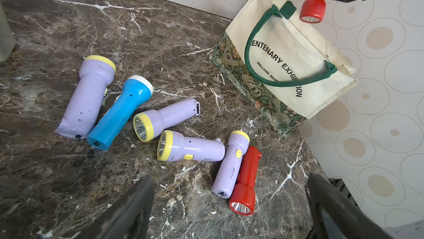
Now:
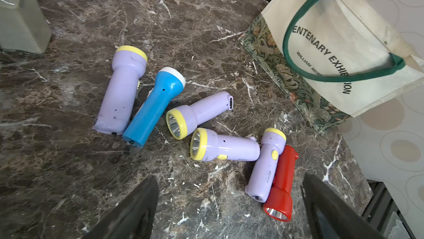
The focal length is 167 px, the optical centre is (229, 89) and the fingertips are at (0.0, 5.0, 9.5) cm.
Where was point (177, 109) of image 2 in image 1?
[144, 113]
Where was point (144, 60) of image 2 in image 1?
[112, 69]
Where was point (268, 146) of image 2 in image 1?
[233, 146]
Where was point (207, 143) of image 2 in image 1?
[173, 144]
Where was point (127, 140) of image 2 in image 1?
[91, 142]
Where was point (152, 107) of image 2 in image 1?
[119, 110]
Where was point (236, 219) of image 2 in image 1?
[202, 217]
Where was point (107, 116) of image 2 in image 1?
[72, 119]
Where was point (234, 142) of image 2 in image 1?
[200, 143]
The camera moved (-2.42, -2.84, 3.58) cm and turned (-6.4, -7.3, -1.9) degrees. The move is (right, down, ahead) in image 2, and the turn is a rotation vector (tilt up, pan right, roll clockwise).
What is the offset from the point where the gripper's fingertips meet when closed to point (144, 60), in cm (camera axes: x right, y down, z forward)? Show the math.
In image 1: (112, 69)
Lens distortion: small, but non-square pixels can throw off triangulation
Depth ≈ 26.6 cm
Right of the camera ≈ -13.6 cm
Down from the camera ≈ -4.3 cm
From the fingertips = (right, down, depth) - fingertips = (-13.6, -4.3, 26.6) - (0.0, 5.0, 9.5) = (-13.6, -9.3, 17.1) cm
If I closed now, would that point be between the fingertips? no
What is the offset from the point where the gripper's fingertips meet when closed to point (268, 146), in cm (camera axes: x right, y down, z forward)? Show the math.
In image 1: (233, 146)
Lens distortion: small
With the camera's turn undone = (233, 146) rotated by (6.4, 7.3, 1.9) degrees = (252, 127)
Shift in y = 127 - 146 = -19 px
Pixels from centre = 127 - 89 = 38 px
Depth = (focal length × move down - pixels from centre × move ahead) / shift = (167 × (-2.84) - 38 × 3.58) / (-19) = (-474.28 - 136.04) / (-19) = -610.32 / (-19) = 32.1 cm
Right of the camera ≈ 7.5 cm
Down from the camera ≈ 10.2 cm
From the fingertips = (right, down, depth) - fingertips = (7.5, 10.2, 32.1) - (0.0, 5.0, 9.5) = (7.5, 5.2, 22.6) cm
If I closed now, would that point be between the fingertips? no
